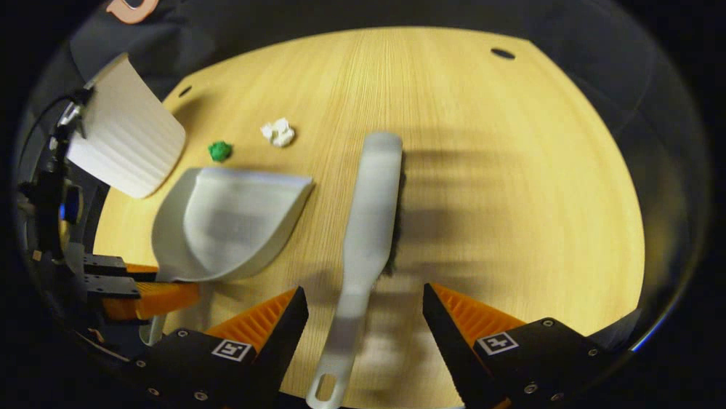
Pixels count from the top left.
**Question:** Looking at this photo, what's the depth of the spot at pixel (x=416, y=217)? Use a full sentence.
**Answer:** The z-distance from the camera to the spot at pixel (x=416, y=217) is 19.2 centimetres.

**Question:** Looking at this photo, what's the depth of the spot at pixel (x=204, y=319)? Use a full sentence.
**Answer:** The z-distance from the camera to the spot at pixel (x=204, y=319) is 17.1 centimetres.

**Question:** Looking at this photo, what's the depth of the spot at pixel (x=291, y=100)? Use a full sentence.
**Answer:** The z-distance from the camera to the spot at pixel (x=291, y=100) is 27.9 centimetres.

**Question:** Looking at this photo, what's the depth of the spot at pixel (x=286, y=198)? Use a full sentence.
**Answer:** The z-distance from the camera to the spot at pixel (x=286, y=198) is 21.2 centimetres.

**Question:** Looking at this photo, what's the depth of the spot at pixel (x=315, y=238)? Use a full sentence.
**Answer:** The z-distance from the camera to the spot at pixel (x=315, y=238) is 19.6 centimetres.

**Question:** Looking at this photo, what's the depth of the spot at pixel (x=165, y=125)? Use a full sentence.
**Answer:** The z-distance from the camera to the spot at pixel (x=165, y=125) is 23.2 centimetres.

